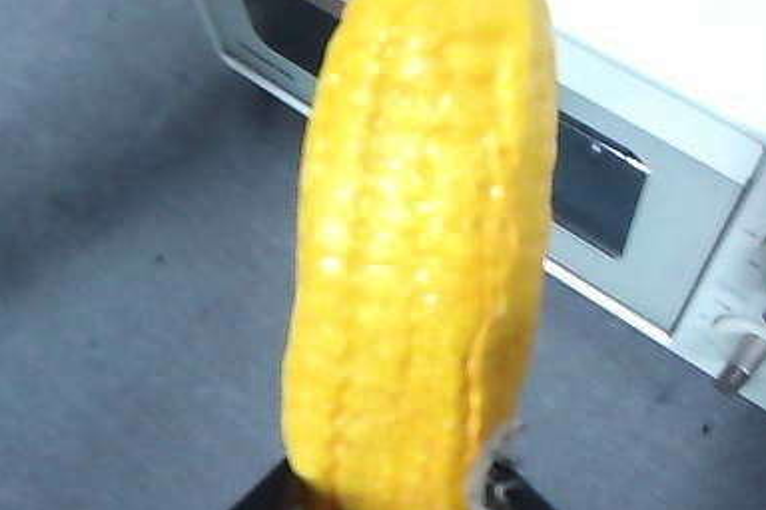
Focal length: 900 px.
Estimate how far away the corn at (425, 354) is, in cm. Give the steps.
Physical size ≈ 3.1 cm
Endpoints: (287, 343), (528, 363)
Size in pixels = √((528 - 287)² + (363 - 343)²) = 242 px
Distance from the camera = focal length · physical size / size in pixels = 900 · 3.1 / 242 = 11.5 cm
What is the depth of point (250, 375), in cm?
46.6
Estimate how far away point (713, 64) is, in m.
0.28
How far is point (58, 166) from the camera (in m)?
0.53
